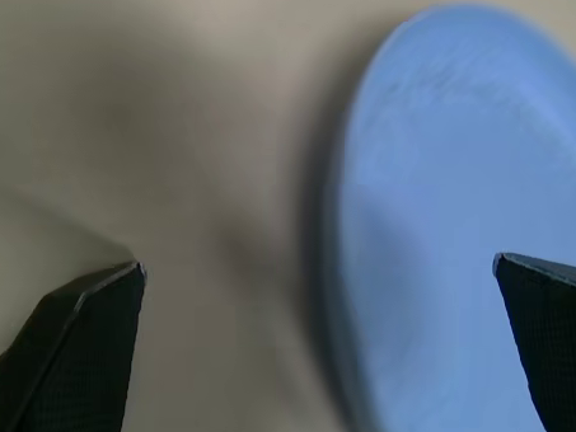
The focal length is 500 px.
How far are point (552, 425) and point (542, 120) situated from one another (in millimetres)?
164

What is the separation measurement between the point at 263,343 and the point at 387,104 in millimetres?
80

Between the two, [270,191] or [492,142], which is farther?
[492,142]

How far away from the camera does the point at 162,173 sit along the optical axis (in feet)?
0.363

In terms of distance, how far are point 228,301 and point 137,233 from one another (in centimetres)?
2.5

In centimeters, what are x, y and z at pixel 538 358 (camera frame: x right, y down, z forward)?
(4.4, 2.5, 8.8)

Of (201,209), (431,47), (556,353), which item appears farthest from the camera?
(431,47)

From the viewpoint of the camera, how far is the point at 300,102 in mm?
146

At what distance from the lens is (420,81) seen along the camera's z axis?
0.544 feet

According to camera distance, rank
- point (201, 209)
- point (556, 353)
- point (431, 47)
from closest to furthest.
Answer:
point (556, 353) → point (201, 209) → point (431, 47)

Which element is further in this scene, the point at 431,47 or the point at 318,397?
the point at 431,47

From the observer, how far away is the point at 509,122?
0.203 metres

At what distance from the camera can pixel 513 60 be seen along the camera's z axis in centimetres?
19.9

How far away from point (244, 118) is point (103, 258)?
2.09 inches

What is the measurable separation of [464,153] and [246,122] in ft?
0.291

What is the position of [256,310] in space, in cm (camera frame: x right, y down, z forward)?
(-0.7, 2.2, 11.6)

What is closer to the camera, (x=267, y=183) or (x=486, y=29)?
(x=267, y=183)

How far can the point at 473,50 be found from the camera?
0.600 ft

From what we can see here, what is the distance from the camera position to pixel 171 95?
0.118m

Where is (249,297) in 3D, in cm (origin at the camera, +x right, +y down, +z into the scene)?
(-0.9, 1.9, 11.5)

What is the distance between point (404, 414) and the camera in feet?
0.408

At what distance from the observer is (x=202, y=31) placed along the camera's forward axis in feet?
0.427

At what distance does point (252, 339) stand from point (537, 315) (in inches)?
2.29
